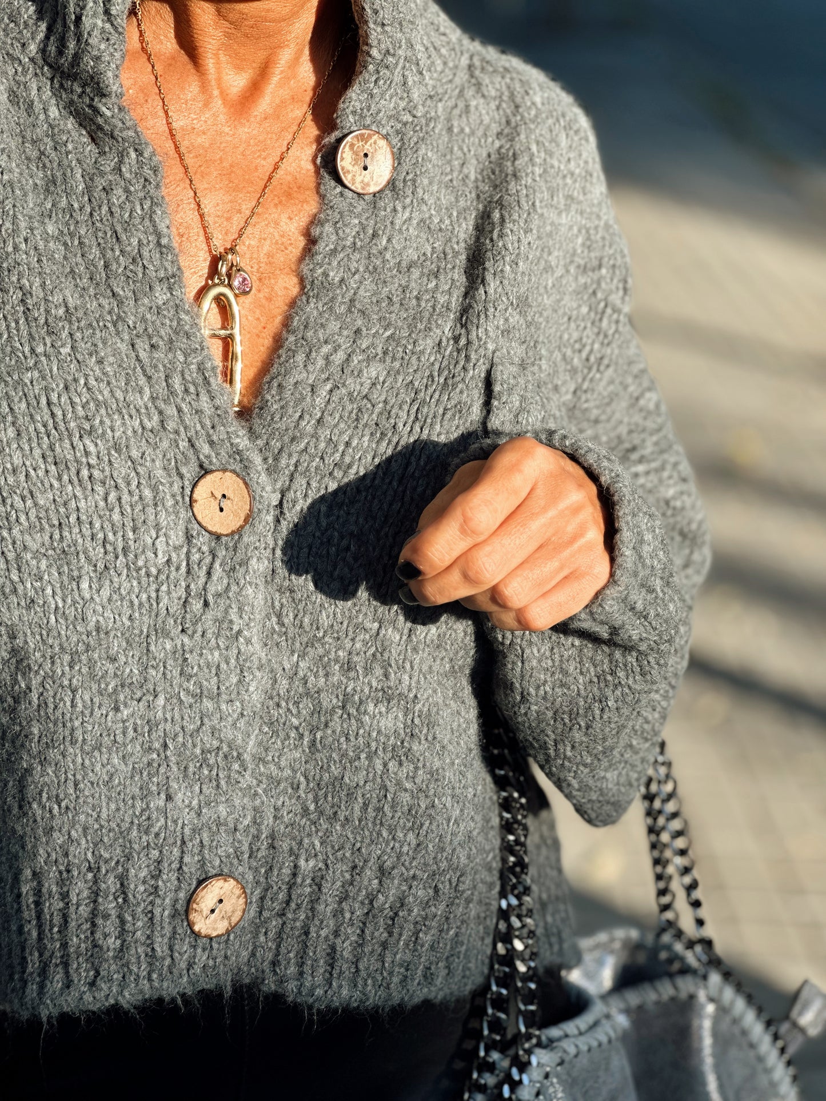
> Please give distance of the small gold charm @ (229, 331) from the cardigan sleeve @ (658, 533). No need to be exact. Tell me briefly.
roughly 0.25 m
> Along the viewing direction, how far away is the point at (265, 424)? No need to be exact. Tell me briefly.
Roughly 0.84 m from the viewpoint.
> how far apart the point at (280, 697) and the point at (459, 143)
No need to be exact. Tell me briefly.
Approximately 0.32 m.
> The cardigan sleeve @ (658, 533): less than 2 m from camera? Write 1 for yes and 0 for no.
1
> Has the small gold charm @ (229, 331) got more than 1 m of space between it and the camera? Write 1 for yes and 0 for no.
0
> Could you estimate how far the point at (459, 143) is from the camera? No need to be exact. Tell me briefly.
Roughly 0.91 m.
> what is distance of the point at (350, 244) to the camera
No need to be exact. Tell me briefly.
Maybe 0.87 m.
